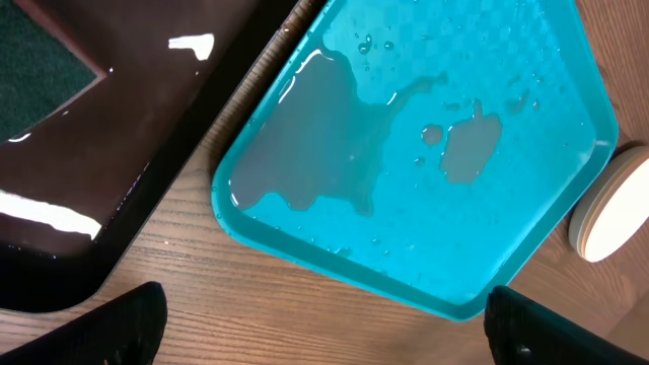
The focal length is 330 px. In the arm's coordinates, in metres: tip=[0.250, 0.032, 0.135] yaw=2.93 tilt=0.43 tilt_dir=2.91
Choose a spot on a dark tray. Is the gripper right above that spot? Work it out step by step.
Dark tray: at (53, 280)
Going straight down, the gripper lands at: (232, 147)
Gap right in the image ≈ -0.110 m
Gap up in the image ≈ -0.061 m
Image right, in the arm's axes = (cos(yaw), sin(yaw)) = (cos(2.93), sin(2.93)) = (-0.978, 0.210)
Image up, in the arm's axes = (-sin(yaw), cos(yaw)) = (-0.210, -0.978)
Move = gap right × image right + gap up × image up = -0.110 × (-0.978, 0.210) + (-0.061) × (-0.210, -0.978) = (0.120, 0.037) m
New position = tip + move = (0.250, 0.032) + (0.120, 0.037) = (0.370, 0.069) m
Length of the move = √(0.120² + 0.037²) = 0.126 m
Lined up (within 0.02 m)? 0.126 ≥ 0.02, so no
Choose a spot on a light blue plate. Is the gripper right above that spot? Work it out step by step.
Light blue plate: at (440, 236)
Going straight down, the gripper lands at: (232, 147)
Gap right in the image ≈ 0.204 m
Gap up in the image ≈ -0.133 m
Image right, in the arm's axes = (cos(yaw), sin(yaw)) = (cos(2.93), sin(2.93)) = (-0.978, 0.210)
Image up, in the arm's axes = (-sin(yaw), cos(yaw)) = (-0.210, -0.978)
Move = gap right × image right + gap up × image up = 0.204 × (-0.978, 0.210) + (-0.133) × (-0.210, -0.978) = (-0.172, 0.173) m
New position = tip + move = (0.250, 0.032) + (-0.172, 0.173) = (0.078, 0.205) m
Length of the move = √((-0.172)² + 0.173²) = 0.244 m
Lined up (within 0.02 m)? 0.244 ≥ 0.02, so no
